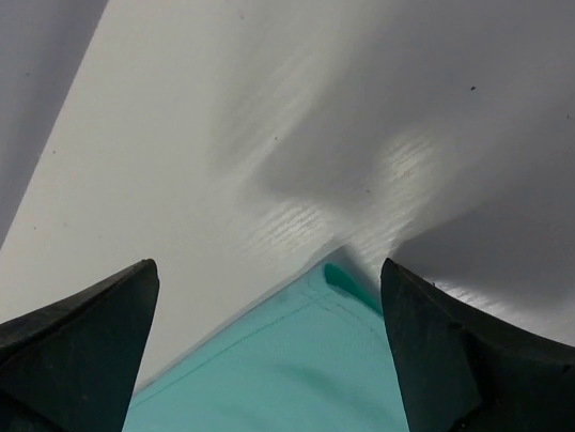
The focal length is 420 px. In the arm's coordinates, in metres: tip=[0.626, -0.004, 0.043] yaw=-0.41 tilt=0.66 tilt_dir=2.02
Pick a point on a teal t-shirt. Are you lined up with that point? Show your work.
Teal t-shirt: pixel (289, 396)
Spot straight below the gripper: (294, 248)
Gap right in the picture ≈ -0.002 m
Gap up in the picture ≈ -0.085 m
Picture right, in the arm's axes = (cos(yaw), sin(yaw)) = (cos(-0.41), sin(-0.41)) = (0.917, -0.399)
Picture up, in the arm's axes = (-sin(yaw), cos(yaw)) = (0.399, 0.917)
Move = gap right * picture right + gap up * picture up = -0.002 * (0.917, -0.399) + (-0.085) * (0.399, 0.917) = (-0.036, -0.077) m
Target = tip + move = (0.626, -0.004) + (-0.036, -0.077) = (0.590, -0.081) m
Length of the move = sqrt((-0.036)^2 + (-0.077)^2) = 0.085 m
Lined up (within 0.02 m)? 0.085 >= 0.02, so no
